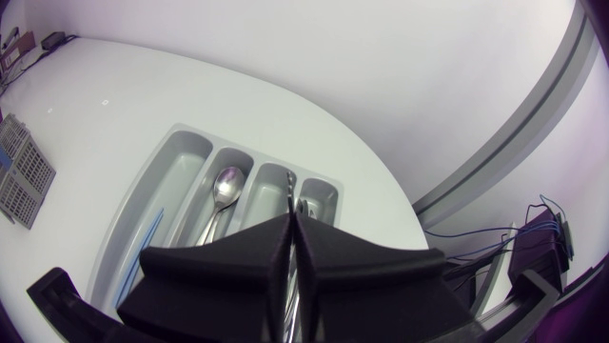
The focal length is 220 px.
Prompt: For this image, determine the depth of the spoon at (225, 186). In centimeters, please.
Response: Approx. 30.4 cm

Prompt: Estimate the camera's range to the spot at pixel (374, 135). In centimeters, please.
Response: Approx. 58.7 cm

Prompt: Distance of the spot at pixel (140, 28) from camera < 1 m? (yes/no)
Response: Yes

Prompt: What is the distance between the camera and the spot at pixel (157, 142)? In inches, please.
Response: Approx. 13.4 in

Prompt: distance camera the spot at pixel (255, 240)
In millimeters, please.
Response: Approx. 63 mm

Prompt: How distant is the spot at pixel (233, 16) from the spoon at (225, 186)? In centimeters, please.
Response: Approx. 41.4 cm

